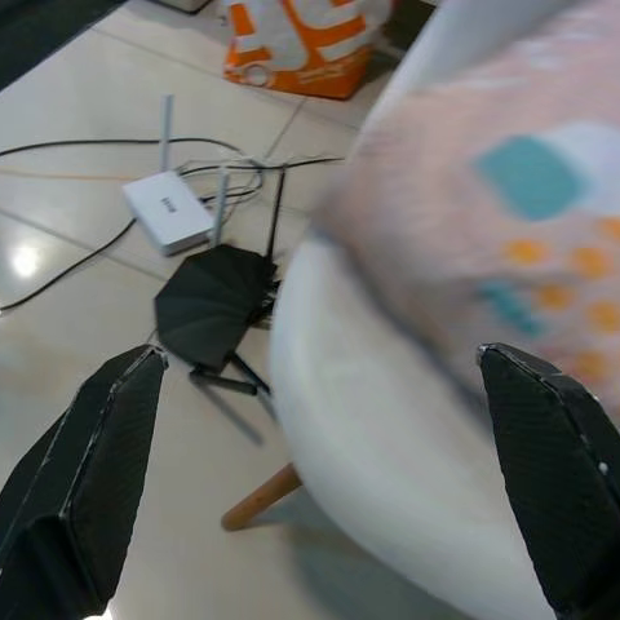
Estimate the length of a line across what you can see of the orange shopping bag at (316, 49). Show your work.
Actual size ~ 29.4 cm
Edges: (229, 49), (370, 49)
Size in pixels = 370 - 229 = 141 px
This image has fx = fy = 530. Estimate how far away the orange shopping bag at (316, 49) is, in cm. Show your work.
Depth = focal length * actual size / size in pixels = 530 * 29.4 / 141 = 110.5 cm
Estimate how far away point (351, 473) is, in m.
0.309
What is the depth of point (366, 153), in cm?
37.7
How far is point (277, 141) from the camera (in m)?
1.053
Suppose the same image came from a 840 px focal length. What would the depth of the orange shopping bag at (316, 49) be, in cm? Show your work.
Depth = focal length * actual size / size in pixels = 840 * 29.4 / 141 = 175.1 cm
